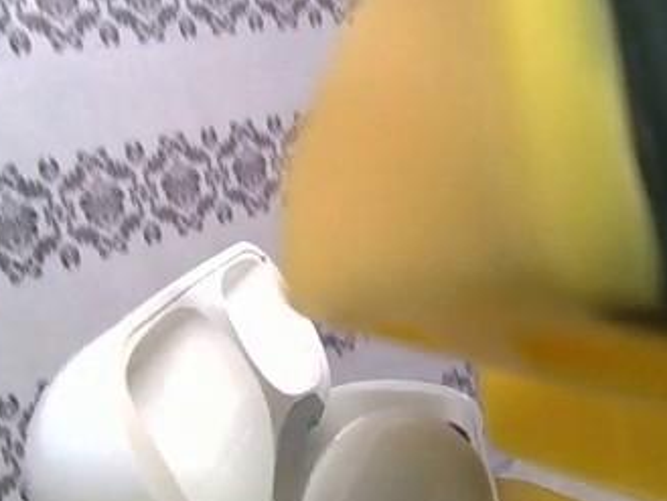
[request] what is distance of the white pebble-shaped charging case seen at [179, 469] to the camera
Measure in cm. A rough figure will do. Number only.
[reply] 6
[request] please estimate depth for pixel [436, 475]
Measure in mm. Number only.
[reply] 61
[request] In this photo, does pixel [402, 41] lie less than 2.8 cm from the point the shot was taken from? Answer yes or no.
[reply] No.
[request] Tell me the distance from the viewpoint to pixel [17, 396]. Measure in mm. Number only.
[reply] 498
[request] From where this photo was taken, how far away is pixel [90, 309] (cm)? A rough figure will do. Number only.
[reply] 53
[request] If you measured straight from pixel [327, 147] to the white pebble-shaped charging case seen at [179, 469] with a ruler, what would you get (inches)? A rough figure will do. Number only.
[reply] 1
